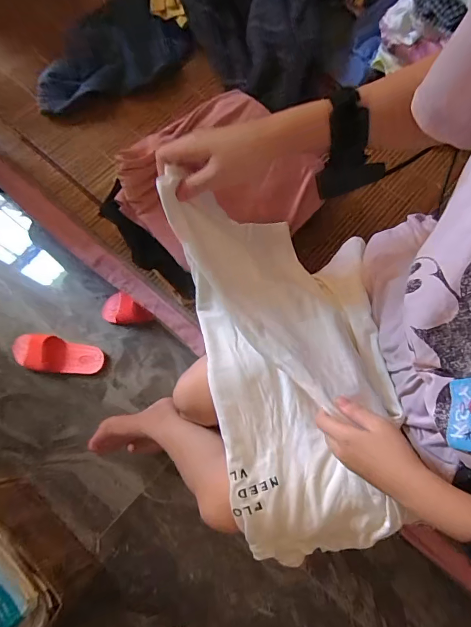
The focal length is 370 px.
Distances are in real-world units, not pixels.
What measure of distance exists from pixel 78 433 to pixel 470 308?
96.2 centimetres

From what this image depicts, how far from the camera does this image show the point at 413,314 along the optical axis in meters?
0.31

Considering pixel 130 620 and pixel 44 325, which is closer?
pixel 130 620

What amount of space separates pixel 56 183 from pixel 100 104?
163 mm

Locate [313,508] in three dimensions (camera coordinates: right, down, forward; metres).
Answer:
(0.096, 0.240, 0.417)

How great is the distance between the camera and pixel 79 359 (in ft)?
3.23

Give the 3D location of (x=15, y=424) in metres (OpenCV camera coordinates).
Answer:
(-0.560, 0.301, 1.001)

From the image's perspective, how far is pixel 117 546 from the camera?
2.790ft

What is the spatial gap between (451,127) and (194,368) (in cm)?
40.8

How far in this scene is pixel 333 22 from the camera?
739 mm

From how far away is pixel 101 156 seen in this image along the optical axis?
72.1 cm

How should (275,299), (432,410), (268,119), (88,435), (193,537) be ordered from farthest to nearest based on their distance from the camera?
(88,435) → (193,537) → (275,299) → (268,119) → (432,410)

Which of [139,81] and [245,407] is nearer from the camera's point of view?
[245,407]

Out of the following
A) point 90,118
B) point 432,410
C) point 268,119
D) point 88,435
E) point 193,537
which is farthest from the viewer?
point 88,435

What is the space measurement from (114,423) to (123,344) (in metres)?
0.24

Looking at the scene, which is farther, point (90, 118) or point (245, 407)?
point (90, 118)

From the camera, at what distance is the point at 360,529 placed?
0.41 meters

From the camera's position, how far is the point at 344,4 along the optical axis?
0.74m

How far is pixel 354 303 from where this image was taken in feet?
1.53

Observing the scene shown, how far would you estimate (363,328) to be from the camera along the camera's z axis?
17.77 inches

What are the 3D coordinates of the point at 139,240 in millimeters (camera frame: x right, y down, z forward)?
(-141, -103, 609)

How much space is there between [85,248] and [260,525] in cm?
52.9

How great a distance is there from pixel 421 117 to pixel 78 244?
0.57 meters
